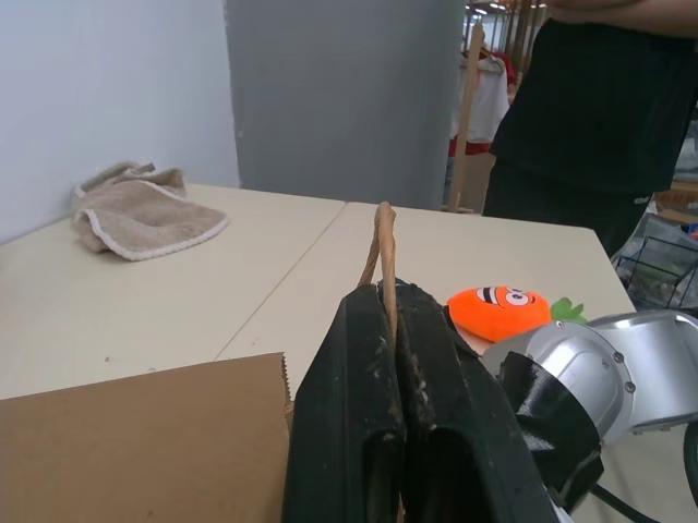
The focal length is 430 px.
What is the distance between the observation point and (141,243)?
53.9cm

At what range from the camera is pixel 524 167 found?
2.835 ft

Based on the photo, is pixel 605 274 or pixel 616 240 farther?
pixel 616 240

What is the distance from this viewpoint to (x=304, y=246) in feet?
1.841

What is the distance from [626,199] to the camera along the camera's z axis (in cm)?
84.6

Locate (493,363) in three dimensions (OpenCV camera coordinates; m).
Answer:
(0.070, 0.049, 0.210)

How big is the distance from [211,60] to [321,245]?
541 millimetres

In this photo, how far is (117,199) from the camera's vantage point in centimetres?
58.3

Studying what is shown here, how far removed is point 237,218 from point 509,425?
0.622 meters

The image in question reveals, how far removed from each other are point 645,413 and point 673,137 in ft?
2.738

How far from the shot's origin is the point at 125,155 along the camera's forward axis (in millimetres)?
709

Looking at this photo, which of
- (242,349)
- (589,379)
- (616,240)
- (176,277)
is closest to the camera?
(589,379)

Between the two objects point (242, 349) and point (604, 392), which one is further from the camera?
point (242, 349)

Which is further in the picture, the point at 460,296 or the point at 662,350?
the point at 460,296

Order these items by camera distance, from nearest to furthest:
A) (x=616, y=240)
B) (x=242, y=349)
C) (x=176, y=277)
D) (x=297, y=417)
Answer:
(x=297, y=417)
(x=242, y=349)
(x=176, y=277)
(x=616, y=240)

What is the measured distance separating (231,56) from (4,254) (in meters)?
0.597

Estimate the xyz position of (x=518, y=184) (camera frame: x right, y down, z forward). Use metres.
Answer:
(0.345, -0.161, 0.880)

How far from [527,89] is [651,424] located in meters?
0.806

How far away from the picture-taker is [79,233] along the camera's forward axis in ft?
1.799

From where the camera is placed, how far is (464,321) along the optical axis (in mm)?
391

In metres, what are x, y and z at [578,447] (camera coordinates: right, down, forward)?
(0.097, 0.079, 0.181)

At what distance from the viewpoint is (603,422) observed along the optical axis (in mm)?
190

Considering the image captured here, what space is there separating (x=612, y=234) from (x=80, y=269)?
930 mm
